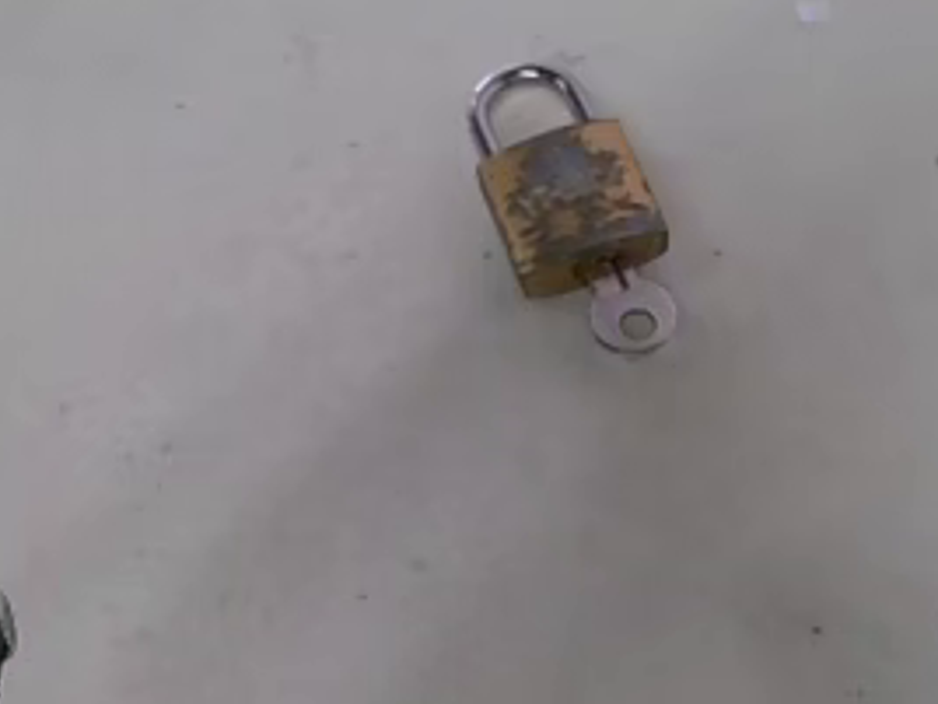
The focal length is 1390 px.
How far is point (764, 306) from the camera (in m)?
0.195
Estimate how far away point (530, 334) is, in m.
0.201
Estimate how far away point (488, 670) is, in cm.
18.0
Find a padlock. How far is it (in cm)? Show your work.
Position in the image: (572, 201)
Endpoints: (489, 202), (628, 145)
Size in the image = sqrt((628 - 489)^2 + (202 - 145)^2) = 150 px
Physical size ≈ 2.2 cm
Distance from the camera = focal length * physical size / size in the image = 1390 * 2.2 / 150 = 20.4 cm
